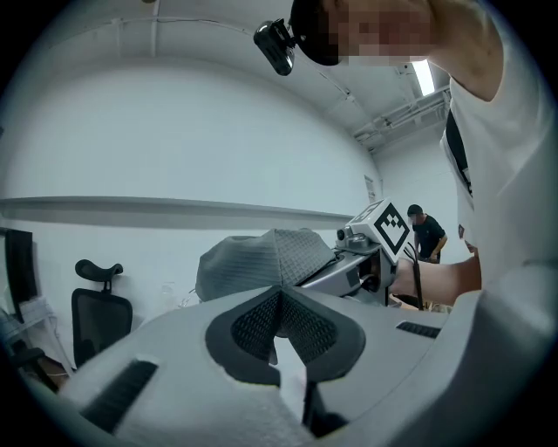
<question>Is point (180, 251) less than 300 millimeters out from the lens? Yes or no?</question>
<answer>no</answer>
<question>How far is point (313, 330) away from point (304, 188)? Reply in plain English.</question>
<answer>The vector from point (313, 330) to point (304, 188) has a length of 1140 millimeters.</answer>
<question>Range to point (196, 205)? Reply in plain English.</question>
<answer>In this image, the depth of point (196, 205) is roughly 768 millimeters.</answer>
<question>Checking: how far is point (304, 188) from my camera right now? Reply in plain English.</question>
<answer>Seen from the camera, point (304, 188) lies at a depth of 1129 millimeters.</answer>
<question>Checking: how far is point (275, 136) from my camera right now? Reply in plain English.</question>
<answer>The z-distance from the camera to point (275, 136) is 1050 millimeters.</answer>
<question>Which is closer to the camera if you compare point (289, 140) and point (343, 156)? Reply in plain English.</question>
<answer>Comparing point (289, 140) and point (343, 156), the smaller distance from the camera belongs to point (289, 140).</answer>
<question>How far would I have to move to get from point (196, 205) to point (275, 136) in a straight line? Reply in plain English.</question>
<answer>The straight-line distance between point (196, 205) and point (275, 136) is 861 millimeters.</answer>
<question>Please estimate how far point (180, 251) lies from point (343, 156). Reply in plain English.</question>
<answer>Point (180, 251) and point (343, 156) sit about 2101 millimeters from each other.</answer>
